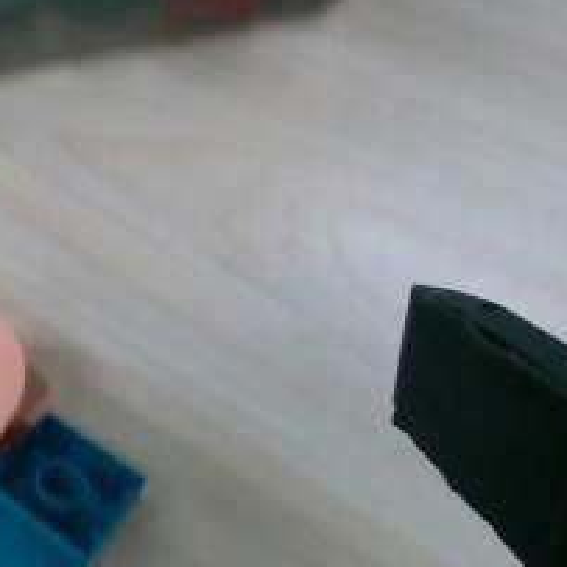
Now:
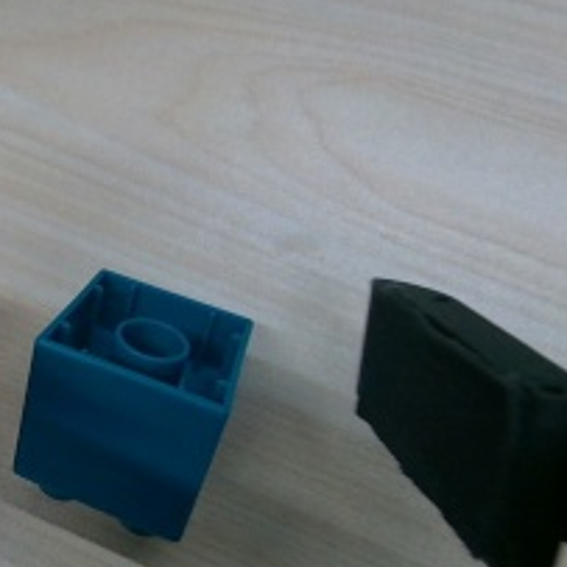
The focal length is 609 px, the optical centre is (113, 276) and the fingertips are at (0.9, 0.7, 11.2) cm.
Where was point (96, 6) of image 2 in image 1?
[177, 122]
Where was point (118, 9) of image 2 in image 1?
[194, 127]
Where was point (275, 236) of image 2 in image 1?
[290, 328]
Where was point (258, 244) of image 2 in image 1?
[277, 332]
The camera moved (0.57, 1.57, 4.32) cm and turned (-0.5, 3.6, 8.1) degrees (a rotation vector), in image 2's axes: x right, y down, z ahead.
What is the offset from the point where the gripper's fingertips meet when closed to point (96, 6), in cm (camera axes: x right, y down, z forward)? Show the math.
Match in image 1: (177, 122)
Lens distortion: small
With the camera's turn undone = (177, 122) rotated by (0.5, -3.6, -8.1) degrees = (116, 112)
Shift in y = 112 − 6 = 106 px
Pixels from centre = 112 − 276 = -164 px
Depth = (focal length × move down − pixels from centre × move ahead) / shift = (609 × 1.57 − (-164) × 4.32) / 106 = (956.13 − (-708.48)) / 106 = 1664.61 / 106 = 15.7 cm
Right of the camera = (x − centre x) × depth / focal length = (96 − 113) × 15.7 / 609 = -0.4 cm
Down from the camera = (y − centre y) × depth / focal length = (6 − 276) × 15.7 / 609 = -7.0 cm
From the fingertips = (right, down, depth) − fingertips = (-0.4, -7.0, 15.7) − (0.9, 0.7, 11.2) = (-1.3, -7.7, 4.5) cm
Between the fingers? no
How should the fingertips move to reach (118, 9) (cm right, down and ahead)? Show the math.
Match in image 1: (194, 127)
Lens distortion: small
With the camera's turn undone = (194, 127) rotated by (0.5, -3.6, -8.1) degrees = (134, 115)
Shift in y = 115 − 9 = 106 px
Pixels from centre = 115 − 276 = -161 px
Depth = (focal length × move down − pixels from centre × move ahead) / shift = (609 × 1.57 − (-161) × 4.32) / 106 = (956.13 − (-695.52)) / 106 = 1651.65 / 106 = 15.6 cm
Right of the camera = (x − centre x) × depth / focal length = (118 − 113) × 15.6 / 609 = 0.1 cm
Down from the camera = (y − centre y) × depth / focal length = (9 − 276) × 15.6 / 609 = -6.8 cm
From the fingertips = (right, down, depth) − fingertips = (0.1, -6.8, 15.6) − (0.9, 0.7, 11.2) = (-0.8, -7.5, 4.4) cm
Between the fingers? no
